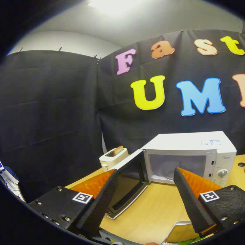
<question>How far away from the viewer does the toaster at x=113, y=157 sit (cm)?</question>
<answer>66.1 cm.</answer>
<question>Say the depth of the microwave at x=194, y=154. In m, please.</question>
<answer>I'd estimate 0.348 m.</answer>
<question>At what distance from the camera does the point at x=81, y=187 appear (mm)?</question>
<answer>Around 91 mm.</answer>
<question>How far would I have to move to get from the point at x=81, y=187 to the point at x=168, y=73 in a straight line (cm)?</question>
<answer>It's about 98.3 cm.</answer>
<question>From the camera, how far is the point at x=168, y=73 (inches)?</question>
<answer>Looks like 31.1 in.</answer>
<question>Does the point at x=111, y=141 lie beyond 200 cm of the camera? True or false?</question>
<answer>False.</answer>
